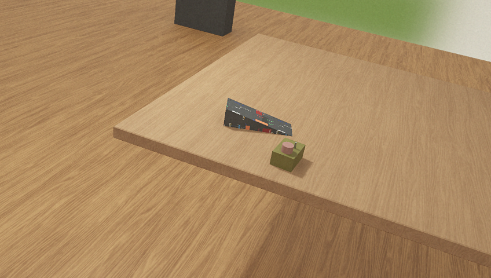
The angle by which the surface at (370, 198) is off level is 0°.
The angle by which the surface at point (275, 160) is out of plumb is 0°.
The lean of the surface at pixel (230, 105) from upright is 75°.
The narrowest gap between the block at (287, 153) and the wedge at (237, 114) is 7 cm.
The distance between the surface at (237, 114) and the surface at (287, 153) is 18 cm.
